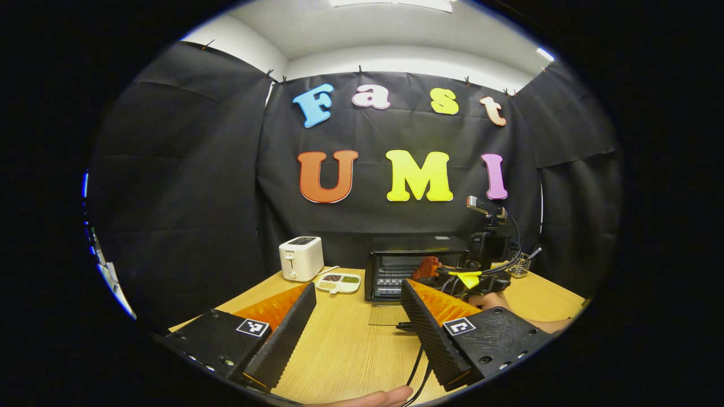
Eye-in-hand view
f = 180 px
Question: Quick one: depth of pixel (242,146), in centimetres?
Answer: approximately 69.9 centimetres

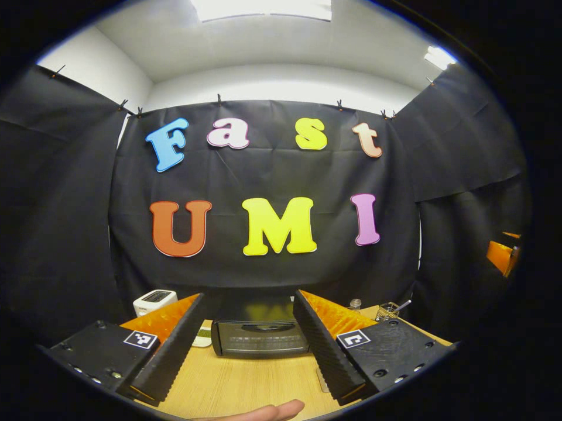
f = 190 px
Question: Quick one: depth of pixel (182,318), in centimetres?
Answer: approximately 8.6 centimetres

